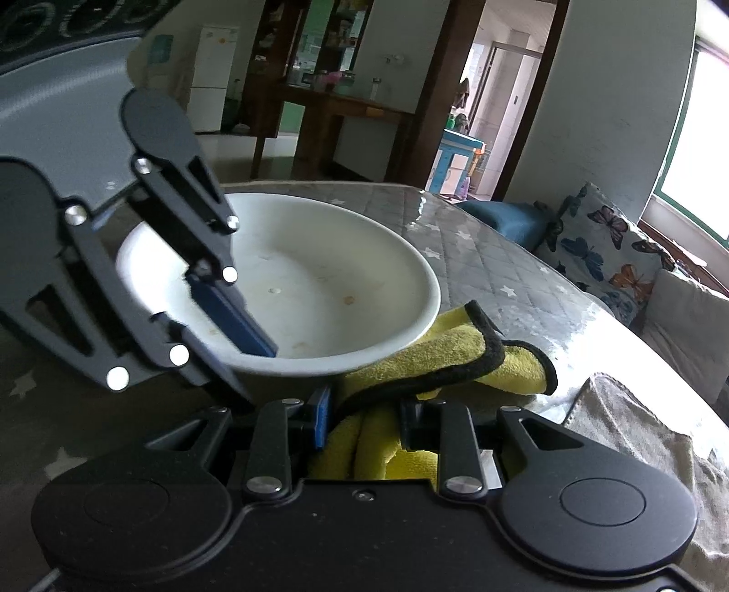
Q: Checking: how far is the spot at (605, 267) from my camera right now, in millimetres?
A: Its depth is about 1249 millimetres.
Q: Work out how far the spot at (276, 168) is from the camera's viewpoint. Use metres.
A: Its depth is about 2.766 metres.
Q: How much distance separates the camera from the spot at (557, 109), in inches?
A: Estimated at 57.1 inches.
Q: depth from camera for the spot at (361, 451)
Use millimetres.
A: 106 millimetres or so.
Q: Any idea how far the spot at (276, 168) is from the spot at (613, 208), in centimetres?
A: About 257.1 centimetres apart.
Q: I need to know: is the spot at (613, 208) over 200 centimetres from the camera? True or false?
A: False
